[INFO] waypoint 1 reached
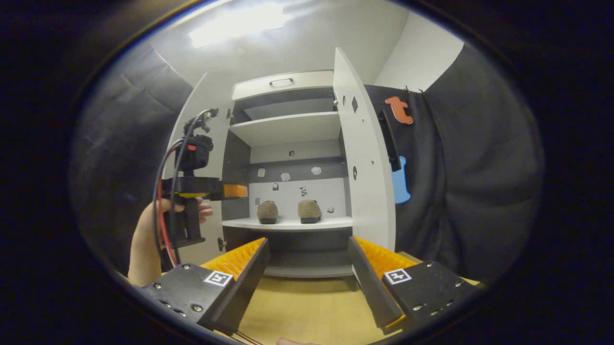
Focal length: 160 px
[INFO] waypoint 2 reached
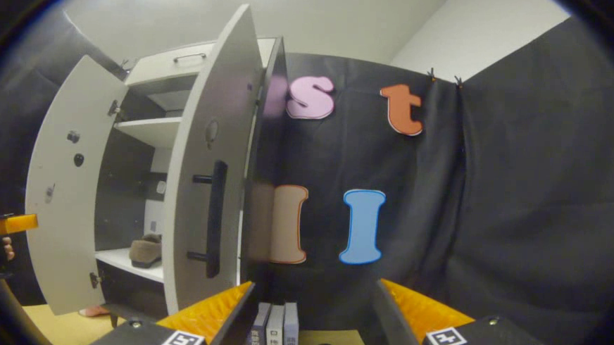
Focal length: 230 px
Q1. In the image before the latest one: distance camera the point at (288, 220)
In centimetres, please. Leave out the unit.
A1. 63.4

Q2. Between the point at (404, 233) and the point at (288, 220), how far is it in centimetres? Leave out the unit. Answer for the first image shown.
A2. 70.8

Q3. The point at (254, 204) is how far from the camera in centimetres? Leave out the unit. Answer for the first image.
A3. 77.3

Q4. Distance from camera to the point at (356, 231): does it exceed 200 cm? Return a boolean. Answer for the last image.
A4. False

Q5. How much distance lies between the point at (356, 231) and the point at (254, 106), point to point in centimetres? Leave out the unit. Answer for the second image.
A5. 59.1

